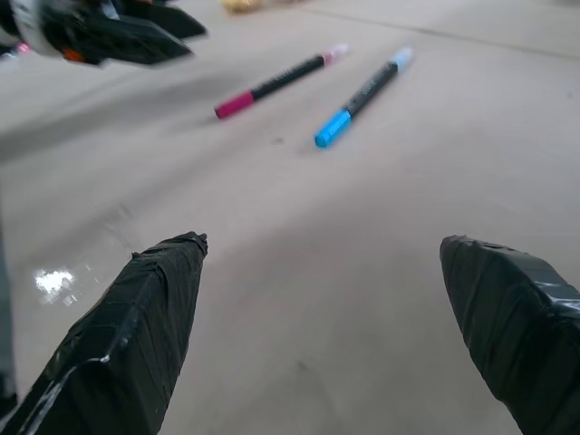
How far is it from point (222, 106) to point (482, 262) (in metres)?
0.236

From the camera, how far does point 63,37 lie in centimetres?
25.8

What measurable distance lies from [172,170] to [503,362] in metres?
0.219

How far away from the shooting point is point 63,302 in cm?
18.0

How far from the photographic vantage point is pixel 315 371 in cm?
12.3

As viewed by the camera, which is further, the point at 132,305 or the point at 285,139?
the point at 285,139

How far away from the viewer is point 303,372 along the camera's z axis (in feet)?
0.404

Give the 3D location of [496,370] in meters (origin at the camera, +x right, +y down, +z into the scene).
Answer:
(0.043, 0.031, 0.072)

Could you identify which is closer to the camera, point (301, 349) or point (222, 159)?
point (301, 349)

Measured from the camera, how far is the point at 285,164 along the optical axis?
223 millimetres

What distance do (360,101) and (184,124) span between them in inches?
5.49

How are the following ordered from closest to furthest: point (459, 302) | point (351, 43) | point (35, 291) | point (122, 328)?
point (122, 328) < point (459, 302) < point (35, 291) < point (351, 43)

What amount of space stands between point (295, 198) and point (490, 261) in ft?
0.423

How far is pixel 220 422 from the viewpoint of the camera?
105 mm

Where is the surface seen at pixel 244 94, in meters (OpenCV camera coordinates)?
(-0.033, -0.097, 0.282)

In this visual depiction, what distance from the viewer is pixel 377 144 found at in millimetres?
219

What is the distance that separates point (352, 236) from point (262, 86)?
0.571ft

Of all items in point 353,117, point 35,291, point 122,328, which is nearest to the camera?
point 122,328

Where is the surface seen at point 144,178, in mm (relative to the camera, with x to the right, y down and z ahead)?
(-97, -26, 242)

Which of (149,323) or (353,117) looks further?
(353,117)

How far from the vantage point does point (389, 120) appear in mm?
235

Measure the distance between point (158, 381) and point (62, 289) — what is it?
0.152 metres

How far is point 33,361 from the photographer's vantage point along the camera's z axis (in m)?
0.158
